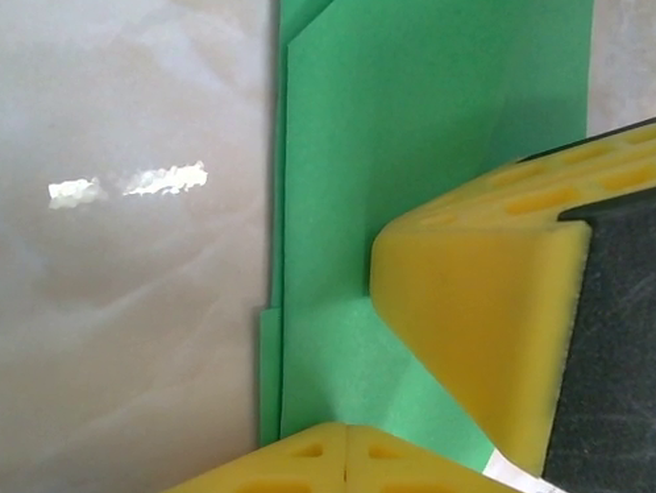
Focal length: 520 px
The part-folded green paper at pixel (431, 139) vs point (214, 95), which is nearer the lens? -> Point (214, 95).
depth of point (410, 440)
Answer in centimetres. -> About 10.4 centimetres.
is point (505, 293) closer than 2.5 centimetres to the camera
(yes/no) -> no
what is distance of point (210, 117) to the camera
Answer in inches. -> It's roughly 2.9 inches from the lens.
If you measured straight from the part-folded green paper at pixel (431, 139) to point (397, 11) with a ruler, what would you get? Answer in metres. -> approx 0.023 metres
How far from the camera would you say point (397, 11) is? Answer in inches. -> It's 3.6 inches away.
